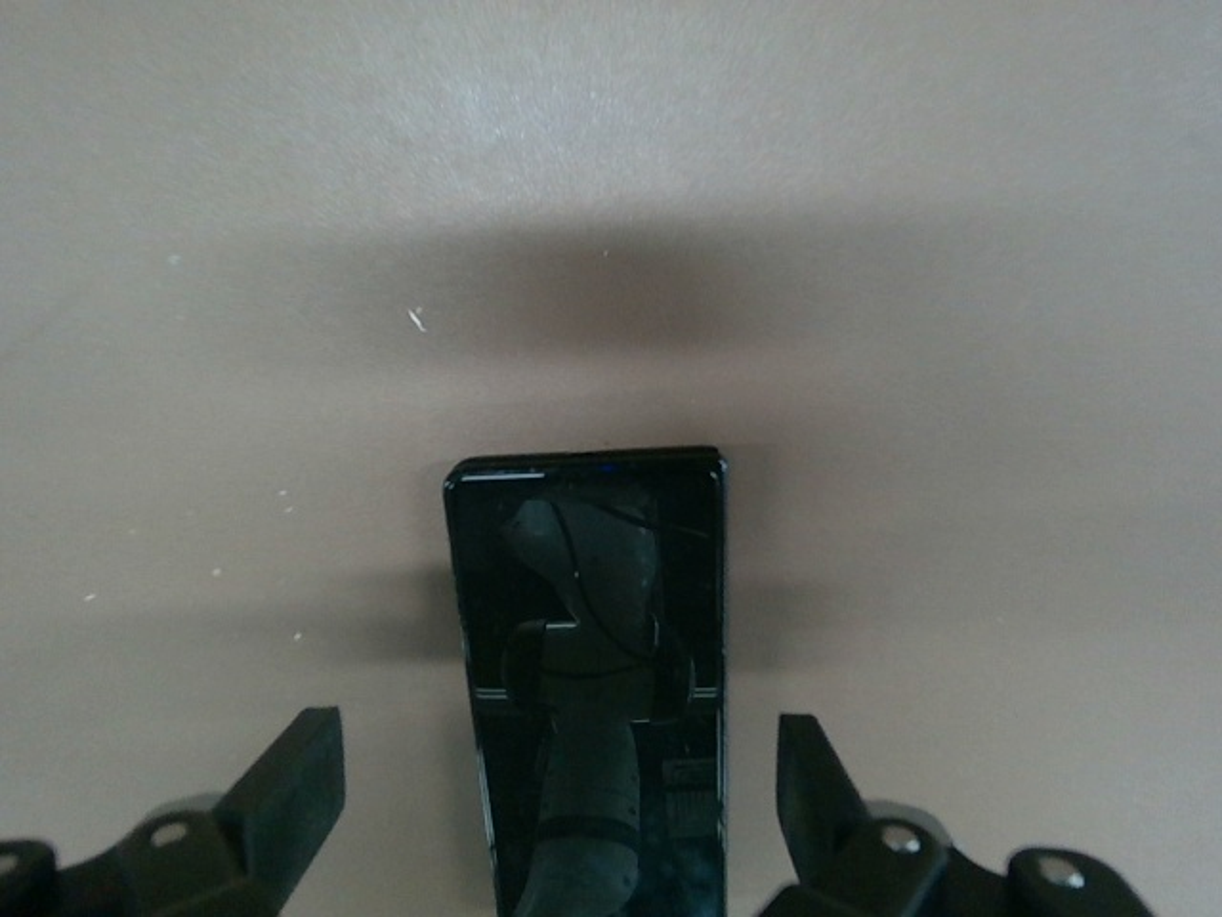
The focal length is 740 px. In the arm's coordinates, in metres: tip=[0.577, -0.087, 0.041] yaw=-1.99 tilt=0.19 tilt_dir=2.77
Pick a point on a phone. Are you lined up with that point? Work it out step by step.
Phone: at (587, 554)
Spot straight below the gripper: (572, 646)
Offset right in the picture ≈ 0.004 m
Offset up in the picture ≈ 0.026 m
Picture right, in the arm's axes = (cos(yaw), sin(yaw)) = (cos(-1.99), sin(-1.99)) = (-0.407, -0.913)
Picture up, in the arm's axes = (-sin(yaw), cos(yaw)) = (0.913, -0.407)
Move = offset right × picture right + offset up × picture up = 0.004 × (-0.407, -0.913) + 0.026 × (0.913, -0.407) = (0.022, -0.014) m
New position = tip + move = (0.577, -0.087) + (0.022, -0.014) = (0.599, -0.101) m
Distance to move = √(0.022² + (-0.014)²) = 0.026 m
Lined up (within 0.02 m)? 0.026 ≥ 0.02, so no
